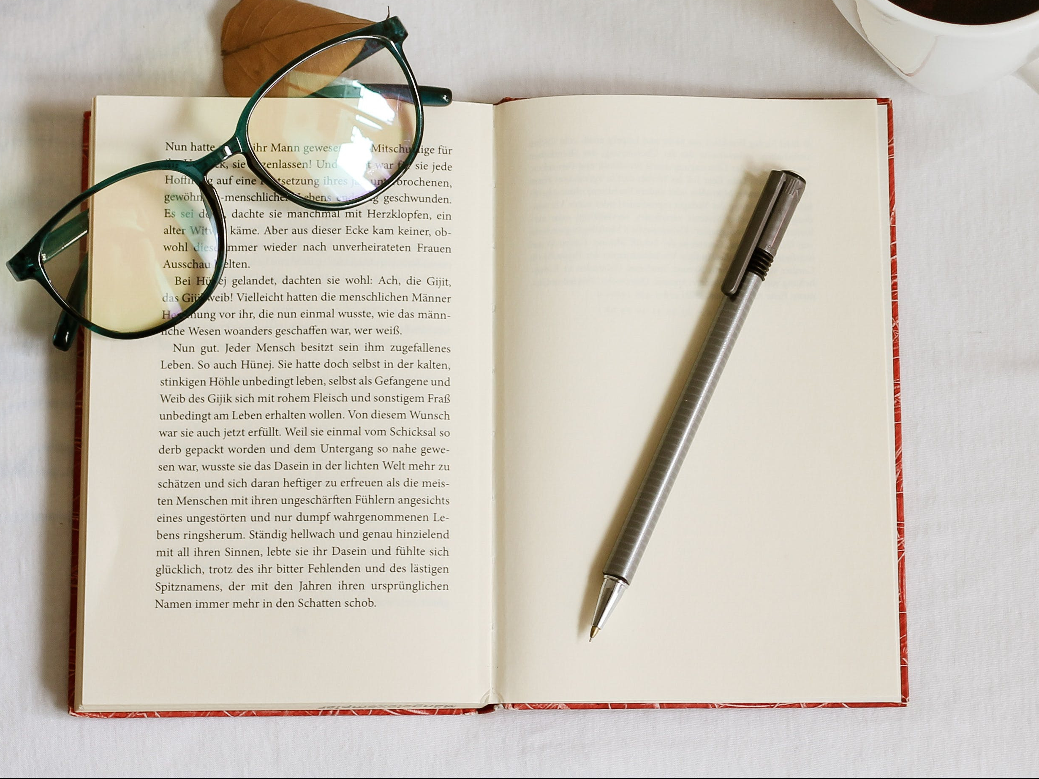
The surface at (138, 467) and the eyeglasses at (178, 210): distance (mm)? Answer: 78 millimetres
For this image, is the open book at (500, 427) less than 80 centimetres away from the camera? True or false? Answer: True
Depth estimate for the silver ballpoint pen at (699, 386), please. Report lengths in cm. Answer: 49.1 centimetres
